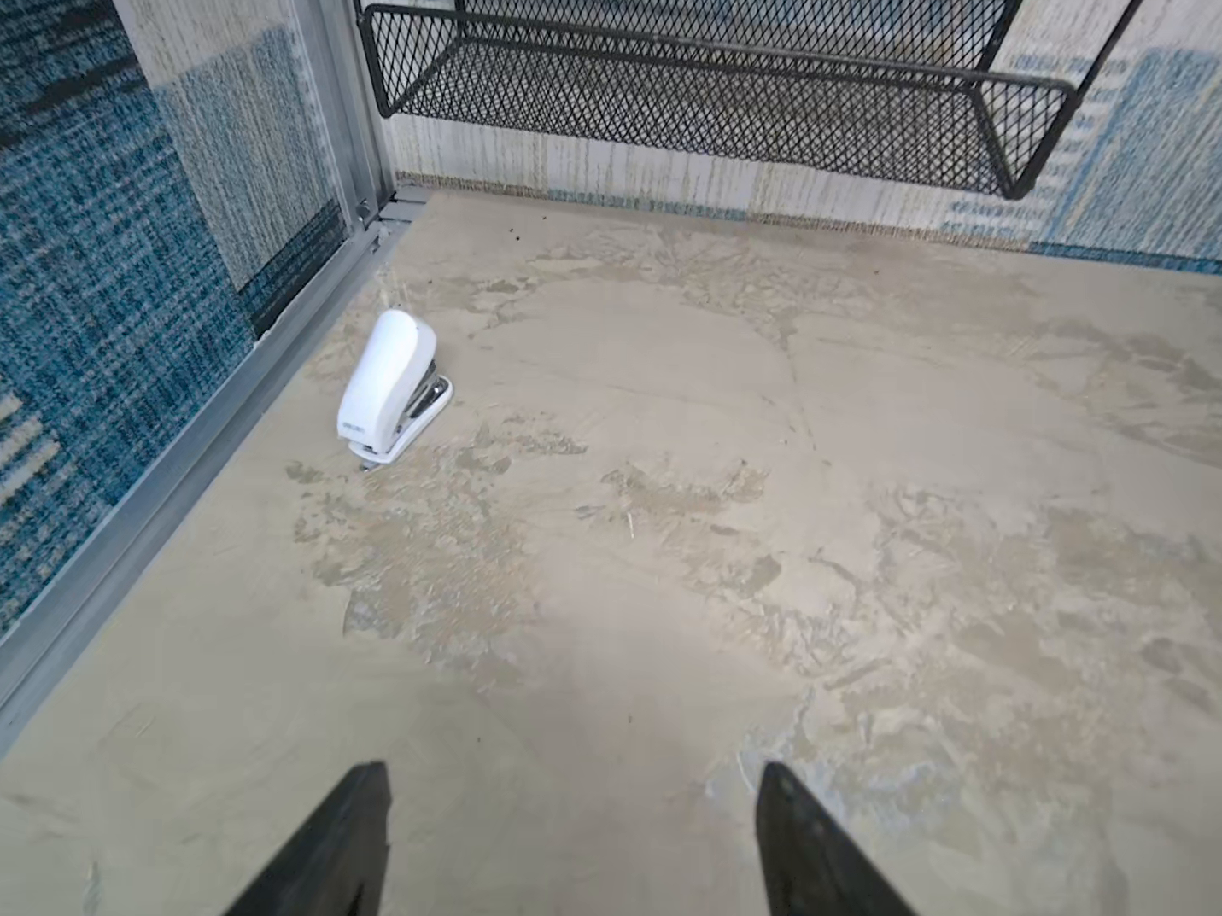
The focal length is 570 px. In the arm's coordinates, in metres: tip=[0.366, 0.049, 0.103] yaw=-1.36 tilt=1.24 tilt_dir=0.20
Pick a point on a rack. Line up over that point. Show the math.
Rack: pixel (818, 69)
Where the gripper would land: (566, 900)
Gap right in the image ~ 0.145 m
Gap up in the image ~ 0.359 m
Image right, in the arm's axes = (cos(yaw), sin(yaw)) = (cos(-1.36), sin(-1.36)) = (0.209, -0.978)
Image up, in the arm's axes = (-sin(yaw), cos(yaw)) = (0.978, 0.209)
Move = gap right * image right + gap up * image up = 0.145 * (0.209, -0.978) + 0.359 * (0.978, 0.209) = (0.381, -0.067) m
New position = tip + move = (0.366, 0.049) + (0.381, -0.067) = (0.747, -0.018) m
Distance to move = sqrt(0.381**2 + (-0.067)**2) = 0.387 m
Already lined up (within 0.02 m)? 0.387 >= 0.02, so no
